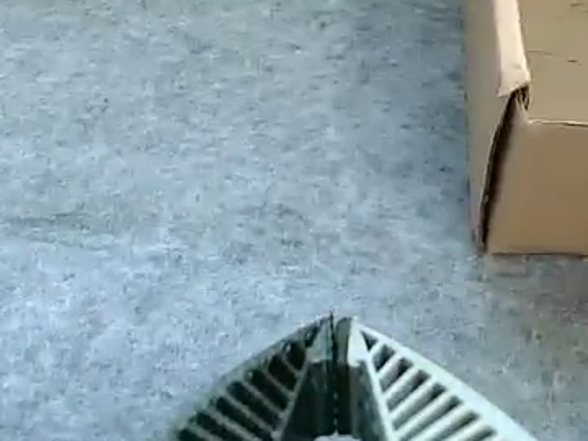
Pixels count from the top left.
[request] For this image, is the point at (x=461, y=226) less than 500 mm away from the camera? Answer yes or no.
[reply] yes
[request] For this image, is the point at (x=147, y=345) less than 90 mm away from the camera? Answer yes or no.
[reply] no
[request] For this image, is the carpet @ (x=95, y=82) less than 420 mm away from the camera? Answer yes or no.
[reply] yes
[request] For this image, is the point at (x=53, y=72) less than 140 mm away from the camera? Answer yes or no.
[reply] no
